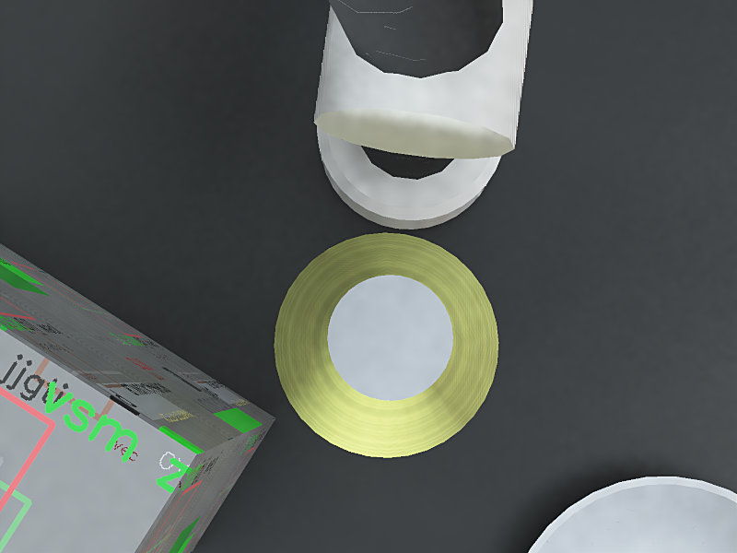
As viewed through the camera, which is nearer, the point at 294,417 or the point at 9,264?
the point at 9,264

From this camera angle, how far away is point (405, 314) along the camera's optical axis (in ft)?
0.889

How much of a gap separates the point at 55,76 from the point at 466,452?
0.232m

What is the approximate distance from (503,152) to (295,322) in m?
0.076

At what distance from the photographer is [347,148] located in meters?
0.437

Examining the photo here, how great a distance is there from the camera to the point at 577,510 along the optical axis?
0.437 m

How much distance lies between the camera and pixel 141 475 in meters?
0.255

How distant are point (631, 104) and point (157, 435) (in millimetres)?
289

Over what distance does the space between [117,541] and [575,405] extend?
25.2 cm

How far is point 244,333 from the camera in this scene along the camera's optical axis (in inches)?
18.32

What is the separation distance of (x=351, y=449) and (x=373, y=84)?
0.105 metres

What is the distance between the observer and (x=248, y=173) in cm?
47.1

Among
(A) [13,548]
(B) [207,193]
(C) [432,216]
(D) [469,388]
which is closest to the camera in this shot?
(A) [13,548]

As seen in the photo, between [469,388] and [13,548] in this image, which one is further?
[469,388]

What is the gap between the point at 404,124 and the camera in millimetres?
303

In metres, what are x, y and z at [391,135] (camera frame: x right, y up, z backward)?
(0.007, 0.040, -0.319)

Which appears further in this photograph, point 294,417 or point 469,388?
point 294,417

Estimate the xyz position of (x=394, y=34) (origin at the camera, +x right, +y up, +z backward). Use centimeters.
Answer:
(0.6, 5.4, -25.5)

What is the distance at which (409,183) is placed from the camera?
435 mm

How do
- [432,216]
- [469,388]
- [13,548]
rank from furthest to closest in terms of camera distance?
[432,216] > [469,388] > [13,548]

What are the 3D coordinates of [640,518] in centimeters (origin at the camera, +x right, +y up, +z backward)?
(10.8, -9.6, -45.1)

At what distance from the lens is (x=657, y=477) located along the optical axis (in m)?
0.438

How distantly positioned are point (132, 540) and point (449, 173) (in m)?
0.223
